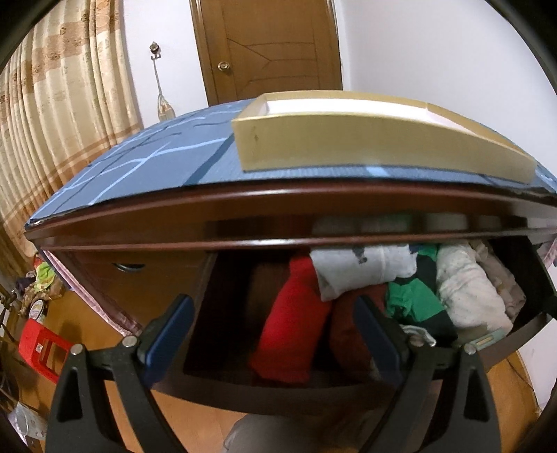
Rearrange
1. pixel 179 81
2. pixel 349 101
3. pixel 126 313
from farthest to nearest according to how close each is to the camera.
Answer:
1. pixel 179 81
2. pixel 126 313
3. pixel 349 101

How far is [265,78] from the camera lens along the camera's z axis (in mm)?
1006

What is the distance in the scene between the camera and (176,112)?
1.00 metres

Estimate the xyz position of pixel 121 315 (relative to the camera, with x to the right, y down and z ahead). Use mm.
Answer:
(-398, 201, 431)

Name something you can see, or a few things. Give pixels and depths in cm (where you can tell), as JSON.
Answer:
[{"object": "shallow cream tray", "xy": [348, 143], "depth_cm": 10.4}, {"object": "red roll", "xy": [292, 324]}, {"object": "dark wooden dresser", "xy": [146, 223], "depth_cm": 13.2}, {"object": "blue patterned cloth", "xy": [146, 157], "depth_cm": 20.0}]

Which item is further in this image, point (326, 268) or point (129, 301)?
point (129, 301)

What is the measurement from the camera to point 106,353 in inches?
2.19

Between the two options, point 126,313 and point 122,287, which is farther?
point 126,313

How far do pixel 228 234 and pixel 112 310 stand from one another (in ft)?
1.60

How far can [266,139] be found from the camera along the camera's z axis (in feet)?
0.35

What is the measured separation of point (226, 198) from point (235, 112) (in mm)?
292

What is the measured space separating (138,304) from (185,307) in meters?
0.36

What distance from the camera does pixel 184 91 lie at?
3.060ft

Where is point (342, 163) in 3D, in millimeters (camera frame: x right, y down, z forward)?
(40, -43, 112)

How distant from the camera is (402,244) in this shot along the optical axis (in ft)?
0.46

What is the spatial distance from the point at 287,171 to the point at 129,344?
0.11 metres

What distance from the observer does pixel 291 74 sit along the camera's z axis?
1014 mm

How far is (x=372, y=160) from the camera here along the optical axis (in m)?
0.11
